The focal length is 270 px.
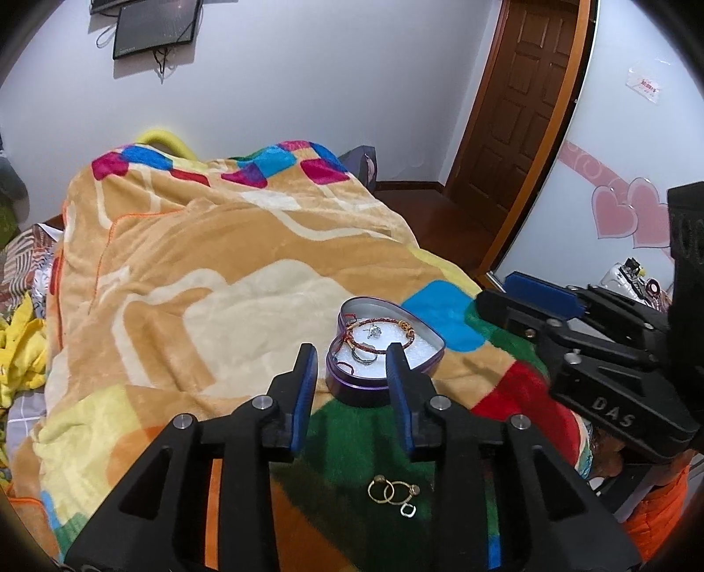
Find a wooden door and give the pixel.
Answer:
[519,114]

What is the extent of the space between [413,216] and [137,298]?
1.739m

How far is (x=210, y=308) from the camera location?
0.250 m

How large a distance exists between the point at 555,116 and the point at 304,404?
4.057ft

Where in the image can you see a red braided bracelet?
[378,351]

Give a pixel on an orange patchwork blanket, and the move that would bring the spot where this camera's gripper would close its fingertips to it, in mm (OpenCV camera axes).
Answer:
[197,273], offset (-172, -46, 137)

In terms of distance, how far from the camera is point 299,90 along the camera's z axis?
45.13 inches

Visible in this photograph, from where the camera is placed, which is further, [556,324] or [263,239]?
[263,239]

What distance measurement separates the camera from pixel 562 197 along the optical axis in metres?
0.827

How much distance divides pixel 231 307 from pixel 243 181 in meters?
0.507

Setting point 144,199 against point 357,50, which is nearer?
point 144,199

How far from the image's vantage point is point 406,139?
1720 millimetres

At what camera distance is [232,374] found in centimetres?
20.8

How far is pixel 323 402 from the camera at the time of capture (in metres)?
0.204

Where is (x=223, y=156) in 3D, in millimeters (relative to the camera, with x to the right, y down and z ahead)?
(-686, -676, 1209)

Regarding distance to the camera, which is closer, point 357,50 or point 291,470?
point 291,470

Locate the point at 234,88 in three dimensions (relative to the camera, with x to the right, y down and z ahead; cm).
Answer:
(-57.4, -95.3, 97.4)

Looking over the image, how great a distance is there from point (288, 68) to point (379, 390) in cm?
147.6

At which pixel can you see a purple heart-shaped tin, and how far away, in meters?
(349, 383), 0.191 meters

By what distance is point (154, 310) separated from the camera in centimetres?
22.0

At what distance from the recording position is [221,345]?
225mm
